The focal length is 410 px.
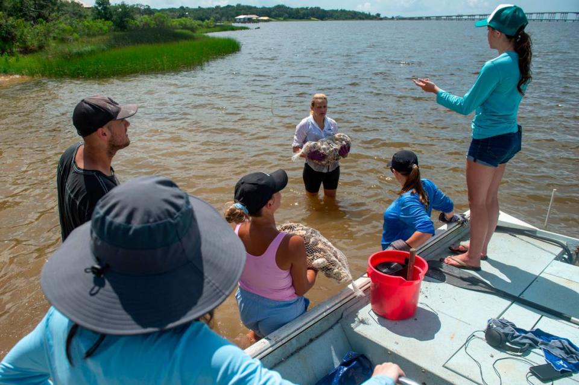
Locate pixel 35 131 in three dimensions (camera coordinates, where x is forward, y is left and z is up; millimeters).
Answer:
(12086, 7452, 1790)

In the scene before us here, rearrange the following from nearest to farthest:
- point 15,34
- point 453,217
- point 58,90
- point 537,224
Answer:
point 453,217 → point 537,224 → point 58,90 → point 15,34

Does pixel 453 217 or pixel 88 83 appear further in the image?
pixel 88 83

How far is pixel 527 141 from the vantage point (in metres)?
10.5

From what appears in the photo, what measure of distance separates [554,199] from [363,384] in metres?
7.66

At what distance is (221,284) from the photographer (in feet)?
4.06

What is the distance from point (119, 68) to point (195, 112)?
12226mm

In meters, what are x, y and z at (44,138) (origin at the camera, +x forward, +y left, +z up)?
(11.43, 6.81, 1.51)

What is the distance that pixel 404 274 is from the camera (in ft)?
11.2

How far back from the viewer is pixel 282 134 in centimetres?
1132

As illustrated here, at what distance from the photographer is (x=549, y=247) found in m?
4.33

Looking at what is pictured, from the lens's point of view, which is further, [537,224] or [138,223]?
[537,224]

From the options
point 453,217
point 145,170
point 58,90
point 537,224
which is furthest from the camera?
point 58,90

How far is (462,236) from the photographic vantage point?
458 centimetres

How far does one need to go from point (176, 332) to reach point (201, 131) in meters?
11.0

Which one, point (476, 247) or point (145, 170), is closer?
point (476, 247)

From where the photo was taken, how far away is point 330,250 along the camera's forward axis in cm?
332

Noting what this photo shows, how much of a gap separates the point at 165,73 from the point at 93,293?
80.6 ft

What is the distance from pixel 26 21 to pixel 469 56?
122ft

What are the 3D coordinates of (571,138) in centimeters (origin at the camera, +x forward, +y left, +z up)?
(1057, -725, 138)

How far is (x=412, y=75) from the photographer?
66.8 ft

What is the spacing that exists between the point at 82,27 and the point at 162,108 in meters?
29.7

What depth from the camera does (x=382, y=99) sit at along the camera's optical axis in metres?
15.1
